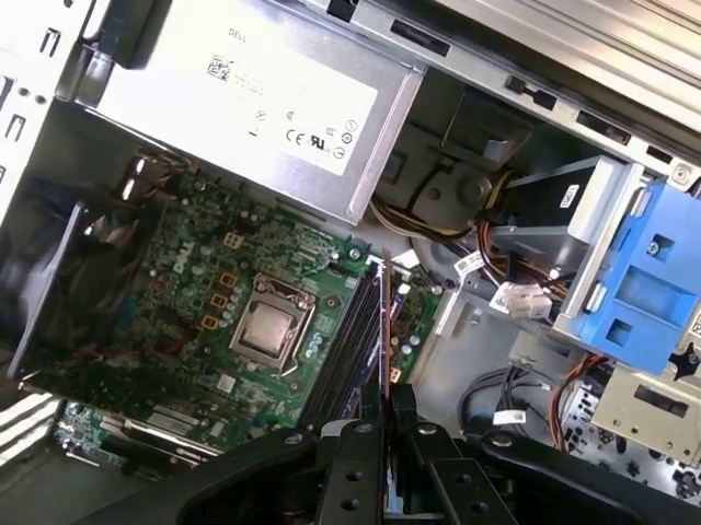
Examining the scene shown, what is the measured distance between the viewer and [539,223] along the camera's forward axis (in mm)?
239

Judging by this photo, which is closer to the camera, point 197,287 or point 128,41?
point 128,41

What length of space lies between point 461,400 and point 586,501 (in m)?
0.298

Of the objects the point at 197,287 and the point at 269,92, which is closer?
the point at 269,92

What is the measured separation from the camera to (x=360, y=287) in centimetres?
34.2

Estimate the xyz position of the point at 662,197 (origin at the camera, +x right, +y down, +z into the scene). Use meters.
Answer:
(0.142, -0.032, 0.196)

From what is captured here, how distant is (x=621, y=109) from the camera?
0.188 meters

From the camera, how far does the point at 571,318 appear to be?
0.208m

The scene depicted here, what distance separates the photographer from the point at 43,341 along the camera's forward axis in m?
0.220

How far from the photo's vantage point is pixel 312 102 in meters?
0.197

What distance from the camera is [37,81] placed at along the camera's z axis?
0.176m

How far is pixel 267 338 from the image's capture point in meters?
0.343

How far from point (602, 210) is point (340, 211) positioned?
12.6cm

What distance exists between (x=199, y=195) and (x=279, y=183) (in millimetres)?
164

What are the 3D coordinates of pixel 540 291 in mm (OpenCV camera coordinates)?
(104, 13, 236)

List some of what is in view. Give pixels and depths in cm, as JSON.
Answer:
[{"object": "green motherboard", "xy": [197, 275], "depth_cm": 34.3}]

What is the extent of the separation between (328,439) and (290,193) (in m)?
0.118

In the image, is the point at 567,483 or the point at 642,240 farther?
the point at 642,240
